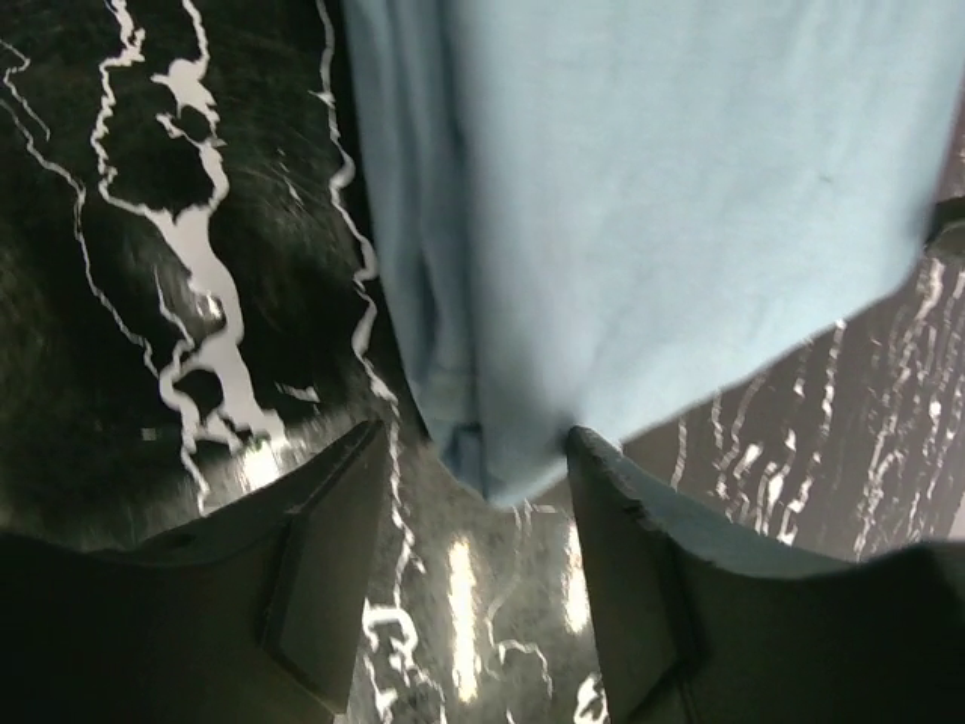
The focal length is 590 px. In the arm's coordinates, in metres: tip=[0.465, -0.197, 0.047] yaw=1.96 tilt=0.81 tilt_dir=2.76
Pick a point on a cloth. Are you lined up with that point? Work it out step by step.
Cloth: at (631, 196)
Spot straight below the gripper: (441, 421)
Gap right in the image ≈ 0.043 m
Gap up in the image ≈ 0.060 m
Image right, in the arm's axes = (cos(yaw), sin(yaw)) = (cos(1.96), sin(1.96)) = (-0.379, 0.925)
Image up, in the arm's axes = (-sin(yaw), cos(yaw)) = (-0.925, -0.379)
Move = gap right · image right + gap up · image up = 0.043 · (-0.379, 0.925) + 0.060 · (-0.925, -0.379) = (-0.072, 0.017) m
Goal = tip + move = (0.465, -0.197) + (-0.072, 0.017) = (0.393, -0.180) m
Distance to move = √((-0.072)² + 0.017²) = 0.074 m
Lined up (within 0.02 m)? 0.074 ≥ 0.02, so no
